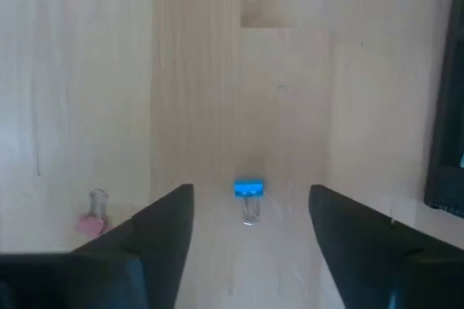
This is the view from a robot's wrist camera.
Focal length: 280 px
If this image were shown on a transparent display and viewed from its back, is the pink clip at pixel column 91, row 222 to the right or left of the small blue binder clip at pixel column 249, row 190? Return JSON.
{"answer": "right"}
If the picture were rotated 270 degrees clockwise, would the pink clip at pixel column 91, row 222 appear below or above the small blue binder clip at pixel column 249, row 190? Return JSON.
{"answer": "below"}
